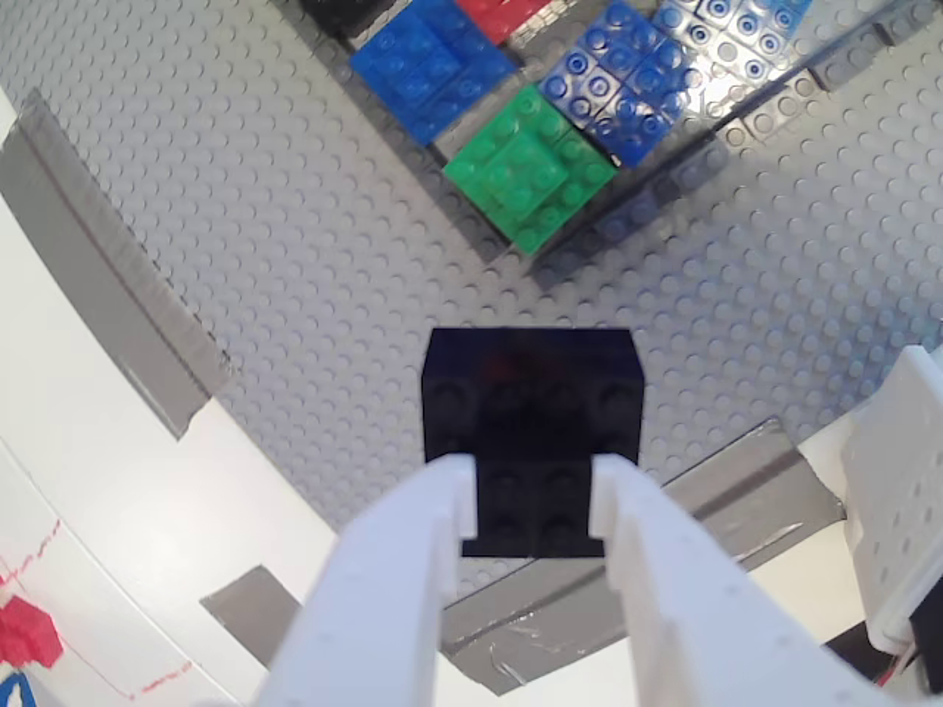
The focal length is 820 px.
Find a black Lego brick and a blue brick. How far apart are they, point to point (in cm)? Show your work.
Black Lego brick: at (535, 401), depth ≈ 11.8 cm
Blue brick: at (430, 65), depth ≈ 18.9 cm
Gap in the image plane ≈ 7.8 cm
Depth gap = 18.9 - 11.8 = 7.1 cm
Straight-line distance = sqrt(gap in the image plane^2 + depth gap^2) = sqrt(7.8^2 + 7.1^2) = 10.5 cm
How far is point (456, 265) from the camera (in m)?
0.24
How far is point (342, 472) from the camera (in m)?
0.27
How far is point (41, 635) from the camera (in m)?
0.34
